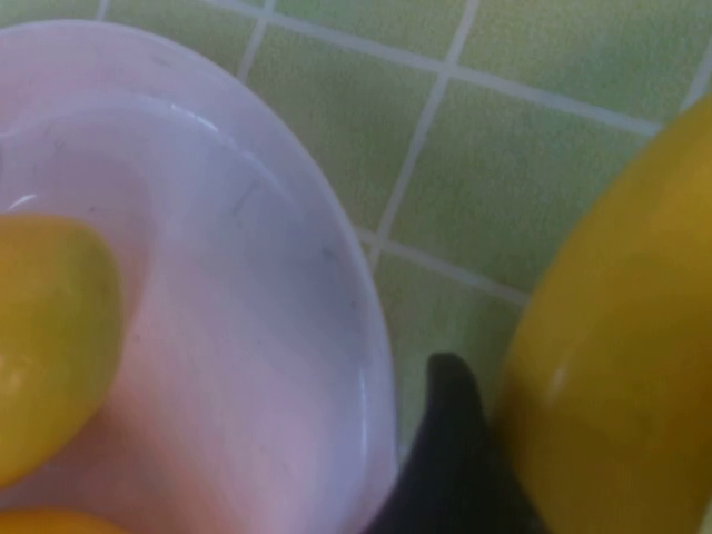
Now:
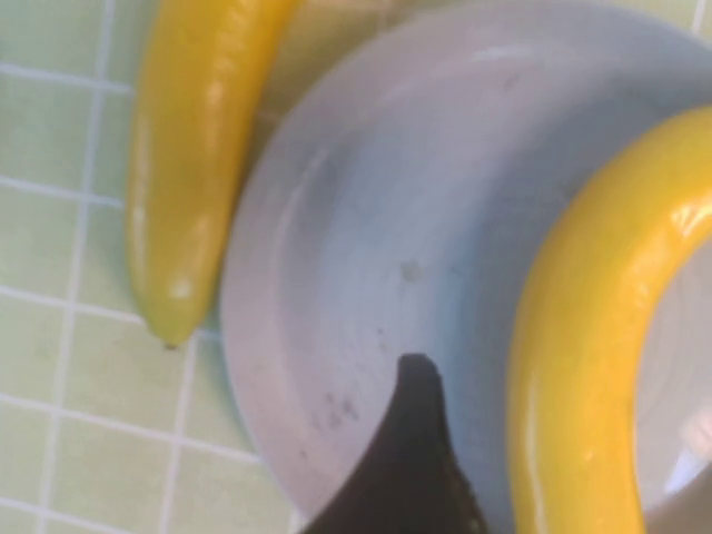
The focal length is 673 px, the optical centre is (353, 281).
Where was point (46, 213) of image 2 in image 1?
out of view
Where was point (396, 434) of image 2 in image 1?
on the gripper
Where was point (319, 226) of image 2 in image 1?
out of view
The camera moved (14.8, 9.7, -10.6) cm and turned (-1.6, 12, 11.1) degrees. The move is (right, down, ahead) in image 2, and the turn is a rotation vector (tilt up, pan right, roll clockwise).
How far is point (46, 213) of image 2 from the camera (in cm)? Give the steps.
In image 1: out of view, so can't triangulate
Estimated depth: about 25.5 cm
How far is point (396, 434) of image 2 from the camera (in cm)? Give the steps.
In image 1: it moves with the camera, so can't triangulate
Estimated depth: about 8.8 cm
